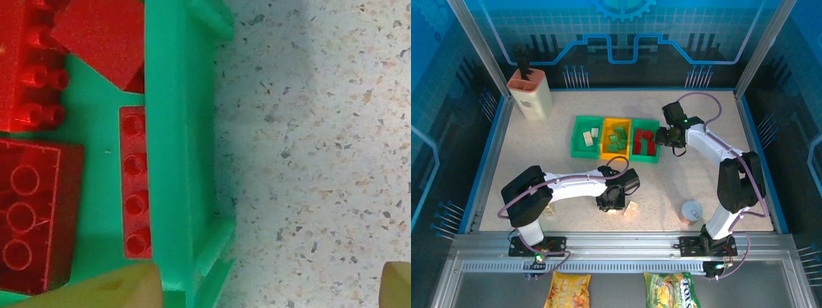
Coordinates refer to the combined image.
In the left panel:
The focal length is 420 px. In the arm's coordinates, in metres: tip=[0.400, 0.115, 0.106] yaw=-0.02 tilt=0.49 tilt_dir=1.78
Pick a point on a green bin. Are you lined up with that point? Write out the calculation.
Green bin: pixel (167, 61)
Spot straight below the gripper: (294, 210)
Offset right in the image ≈ -0.028 m
Offset up in the image ≈ 0.052 m
Image right, in the arm's axes = (cos(yaw), sin(yaw)) = (cos(-0.02), sin(-0.02)) = (1.000, -0.020)
Image up, in the arm's axes = (-sin(yaw), cos(yaw)) = (0.020, 1.000)
Move = offset right × image right + offset up × image up = -0.028 × (1.000, -0.020) + 0.052 × (0.020, 1.000) = (-0.027, 0.053) m
New position = tip + move = (0.400, 0.115) + (-0.027, 0.053) = (0.373, 0.168) m
Distance to move = √((-0.027)² + 0.053²) = 0.059 m
Lined up (within 0.02 m)? 0.059 ≥ 0.02, so no
